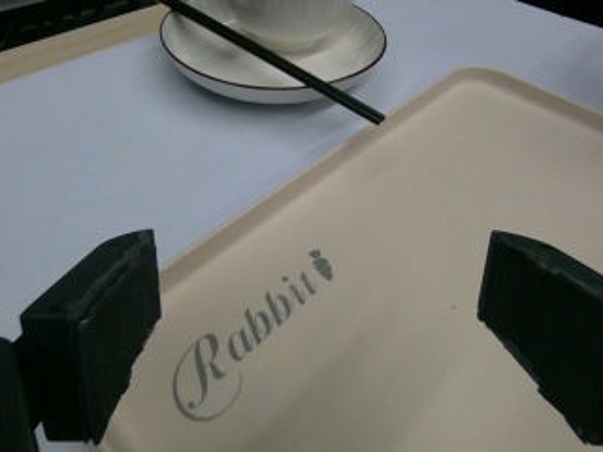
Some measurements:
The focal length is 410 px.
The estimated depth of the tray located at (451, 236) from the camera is 0.243 metres.
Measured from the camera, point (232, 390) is 0.175 metres away.
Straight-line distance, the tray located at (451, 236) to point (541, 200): 0.076 metres.
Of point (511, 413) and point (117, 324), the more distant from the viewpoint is point (511, 413).
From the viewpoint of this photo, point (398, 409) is 0.176 metres away.
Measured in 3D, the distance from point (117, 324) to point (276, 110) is 0.266 metres.
